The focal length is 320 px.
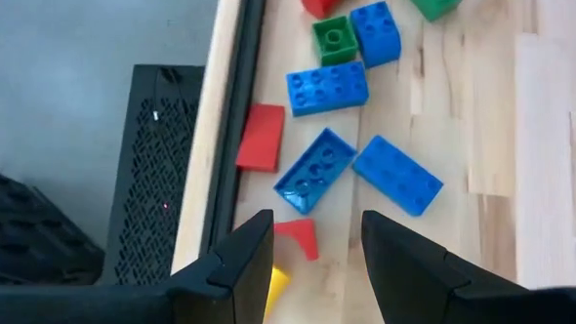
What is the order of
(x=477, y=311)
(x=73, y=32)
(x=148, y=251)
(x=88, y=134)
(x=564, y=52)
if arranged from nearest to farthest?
(x=477, y=311) → (x=564, y=52) → (x=148, y=251) → (x=88, y=134) → (x=73, y=32)

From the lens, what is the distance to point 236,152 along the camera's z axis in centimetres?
25.4

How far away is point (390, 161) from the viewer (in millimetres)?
244

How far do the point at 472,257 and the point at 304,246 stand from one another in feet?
0.444

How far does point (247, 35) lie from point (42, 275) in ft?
2.886

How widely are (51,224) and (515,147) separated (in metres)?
1.251

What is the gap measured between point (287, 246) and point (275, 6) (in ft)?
0.722

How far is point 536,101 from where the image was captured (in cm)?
26.6

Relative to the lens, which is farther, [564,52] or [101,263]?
[101,263]

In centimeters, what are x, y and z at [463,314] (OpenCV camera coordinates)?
(2.9, 2.6, 5.2)

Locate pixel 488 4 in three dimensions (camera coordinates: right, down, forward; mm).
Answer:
(183, -144, 287)

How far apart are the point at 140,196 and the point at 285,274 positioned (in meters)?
0.411

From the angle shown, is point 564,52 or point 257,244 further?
point 564,52

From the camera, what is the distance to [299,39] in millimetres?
291

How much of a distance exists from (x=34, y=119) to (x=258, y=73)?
1372 millimetres

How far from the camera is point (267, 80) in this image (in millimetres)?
285

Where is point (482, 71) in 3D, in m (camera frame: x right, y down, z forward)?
(0.171, -0.079, 0.275)

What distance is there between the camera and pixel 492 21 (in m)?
0.283

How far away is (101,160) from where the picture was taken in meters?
1.198

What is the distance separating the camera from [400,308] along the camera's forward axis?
0.246 feet

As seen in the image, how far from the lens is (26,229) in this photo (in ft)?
3.013

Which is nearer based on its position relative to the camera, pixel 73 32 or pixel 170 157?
pixel 170 157

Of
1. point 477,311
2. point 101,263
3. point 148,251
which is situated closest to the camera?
point 477,311
